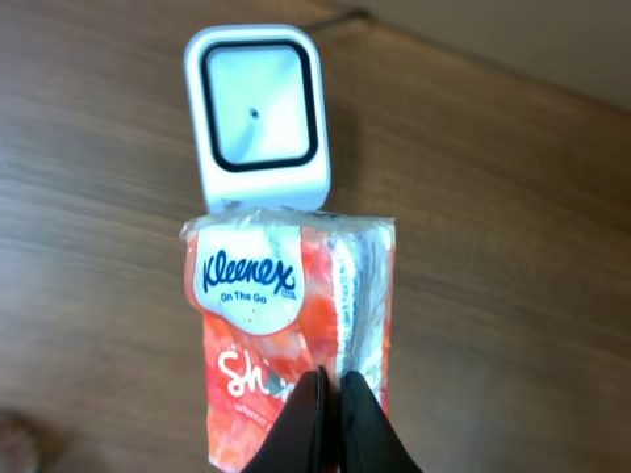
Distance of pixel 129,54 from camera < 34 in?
yes
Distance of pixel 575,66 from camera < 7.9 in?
no
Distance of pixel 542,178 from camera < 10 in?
no
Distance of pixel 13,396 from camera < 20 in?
yes
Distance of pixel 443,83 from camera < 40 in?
yes
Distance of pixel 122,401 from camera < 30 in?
yes
